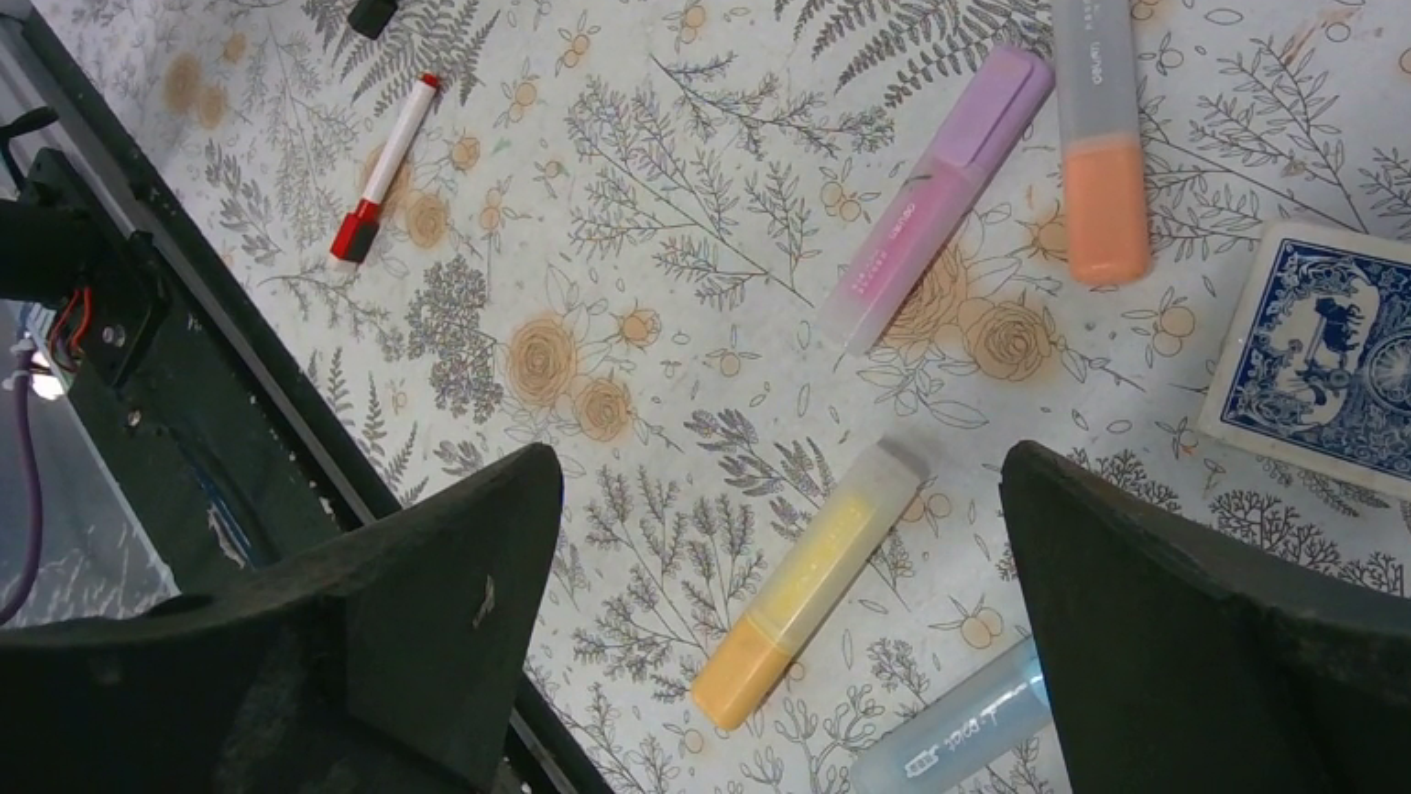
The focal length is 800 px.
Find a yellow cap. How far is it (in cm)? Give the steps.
Location: (741, 673)
Edge pixels: (712, 656), (764, 697)
Size in pixels = sqrt((764 - 712)**2 + (697 - 656)**2) = 66 px
Physical size ~ 2.4 cm
Depth = focal length * physical size / size in pixels = 800 * 2.4 / 66 = 29.1 cm
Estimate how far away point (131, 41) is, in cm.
53.4
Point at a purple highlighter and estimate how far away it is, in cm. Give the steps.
Location: (1001, 101)
Edge pixels: (841, 340), (1032, 53)
Size in pixels = sqrt((1032 - 841)**2 + (340 - 53)**2) = 345 px
Physical size ~ 11.4 cm
Depth = focal length * physical size / size in pixels = 800 * 11.4 / 345 = 26.4 cm
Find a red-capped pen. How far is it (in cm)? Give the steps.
Location: (358, 230)
Edge pixels: (343, 261), (435, 75)
Size in pixels = sqrt((435 - 343)**2 + (261 - 75)**2) = 208 px
Physical size ~ 10.6 cm
Depth = focal length * physical size / size in pixels = 800 * 10.6 / 208 = 40.8 cm
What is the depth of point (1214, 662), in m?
0.075
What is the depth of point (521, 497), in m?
0.126
